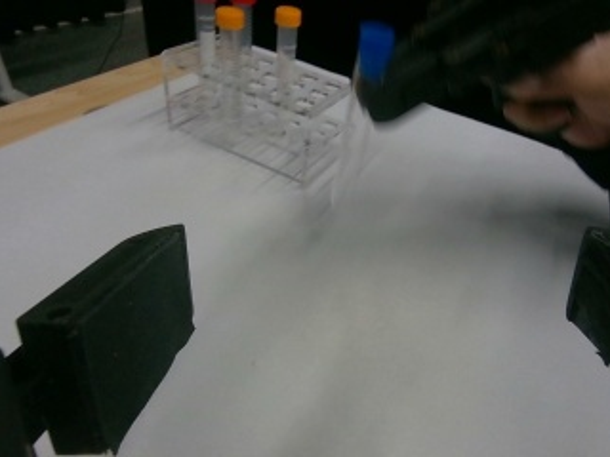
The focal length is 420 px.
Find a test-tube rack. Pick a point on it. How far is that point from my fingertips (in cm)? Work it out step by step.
Where the fingertips would meet: at (376, 256), depth ≈ 11.4 cm
Test-tube rack: at (283, 134), depth ≈ 35.4 cm
Ahead = object depth - fingertip depth = 35.4 - 11.4 = 24.0 cm
Right of the fingertips ≈ -5.9 cm
Down from the fingertips ≈ -8.9 cm
Straight-line distance = √(ahead² + right² + down²) = √(24.0² + (-5.9)² + (-8.9)²) = 26.3 cm
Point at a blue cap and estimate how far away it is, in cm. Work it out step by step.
Position in the image: (376, 42)
Opposite edges: (359, 51), (391, 51)
Span in pixels = 391 - 359 = 32 px
Real span ≈ 1.6 cm
Distance = focal length × real span / span in pixels = 420 × 1.6 / 32 = 21.0 cm
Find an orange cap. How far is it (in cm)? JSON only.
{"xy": [283, 21], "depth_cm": 34.5}
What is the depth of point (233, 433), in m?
0.206
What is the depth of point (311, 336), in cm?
25.5
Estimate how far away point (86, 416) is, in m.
0.061
